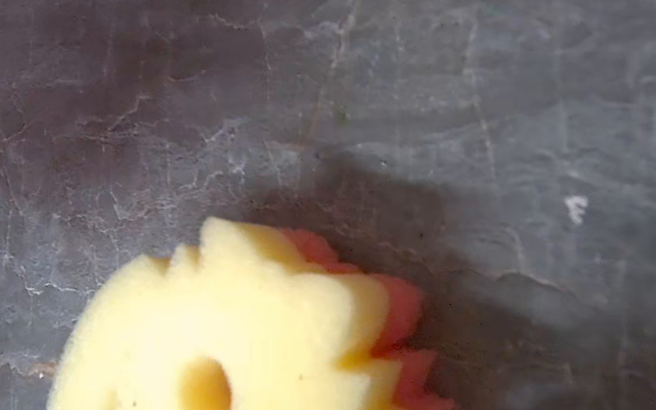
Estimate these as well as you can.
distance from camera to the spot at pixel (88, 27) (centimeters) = 21.7
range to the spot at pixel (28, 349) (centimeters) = 21.2
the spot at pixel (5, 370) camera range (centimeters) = 22.0
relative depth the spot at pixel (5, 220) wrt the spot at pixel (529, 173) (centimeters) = 12.2
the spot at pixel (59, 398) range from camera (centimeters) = 13.1
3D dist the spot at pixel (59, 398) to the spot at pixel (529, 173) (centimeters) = 12.8
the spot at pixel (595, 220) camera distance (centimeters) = 10.3
